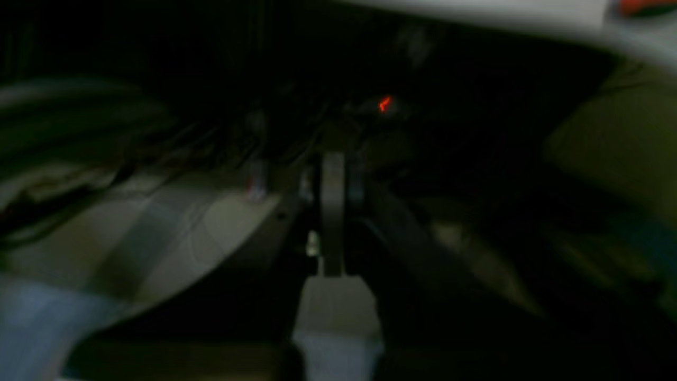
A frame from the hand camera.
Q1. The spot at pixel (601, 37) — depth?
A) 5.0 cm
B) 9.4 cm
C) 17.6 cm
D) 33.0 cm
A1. C

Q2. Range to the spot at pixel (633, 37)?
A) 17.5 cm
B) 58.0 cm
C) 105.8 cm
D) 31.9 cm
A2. A

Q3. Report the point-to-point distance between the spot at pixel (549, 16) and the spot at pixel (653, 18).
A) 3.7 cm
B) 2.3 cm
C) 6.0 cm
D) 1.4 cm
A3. C

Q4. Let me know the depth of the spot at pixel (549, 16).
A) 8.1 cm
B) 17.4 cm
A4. B

